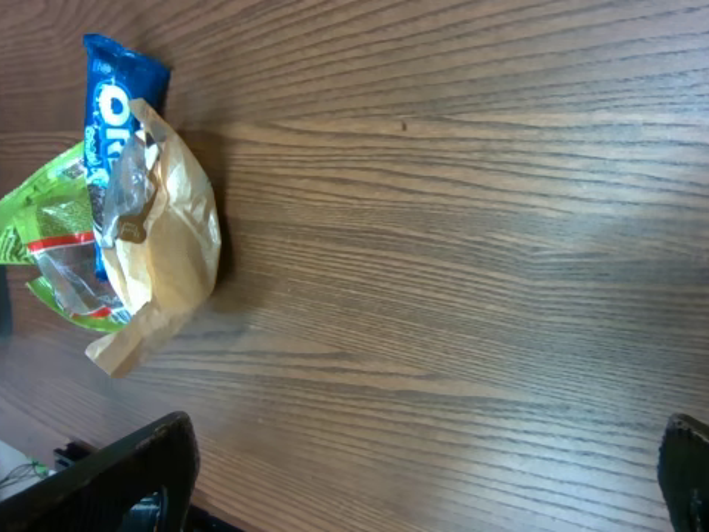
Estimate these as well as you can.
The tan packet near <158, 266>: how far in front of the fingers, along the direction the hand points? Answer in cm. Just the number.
22.6

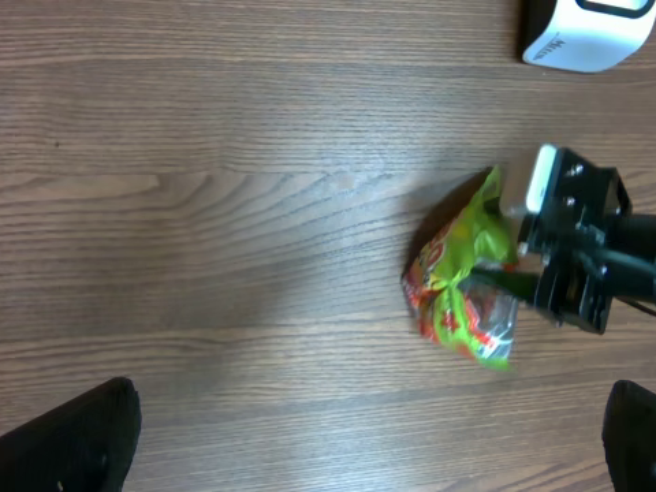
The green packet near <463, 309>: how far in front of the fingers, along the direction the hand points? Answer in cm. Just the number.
21.2

